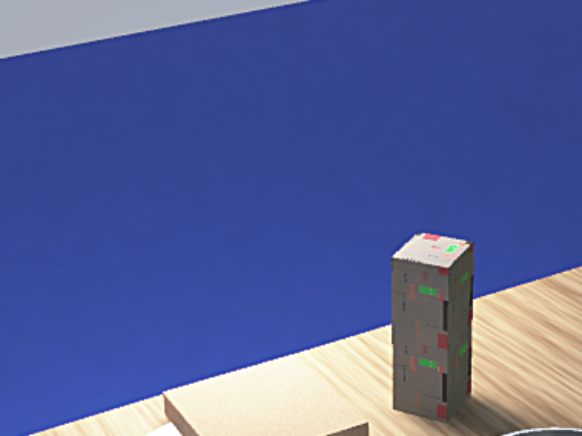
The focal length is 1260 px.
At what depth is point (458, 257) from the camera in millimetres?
1371

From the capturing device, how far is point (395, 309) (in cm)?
140.1

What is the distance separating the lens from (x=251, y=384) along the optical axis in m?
1.46

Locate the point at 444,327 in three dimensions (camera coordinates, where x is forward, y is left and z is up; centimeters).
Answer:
(137.8, -16.7, -12.0)

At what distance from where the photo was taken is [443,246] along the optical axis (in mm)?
1398

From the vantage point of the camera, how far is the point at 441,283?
53.50 inches

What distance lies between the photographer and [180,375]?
9.667ft

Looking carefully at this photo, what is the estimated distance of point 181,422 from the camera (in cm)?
140.5

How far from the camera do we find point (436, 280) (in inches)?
53.55

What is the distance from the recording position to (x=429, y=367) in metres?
1.41
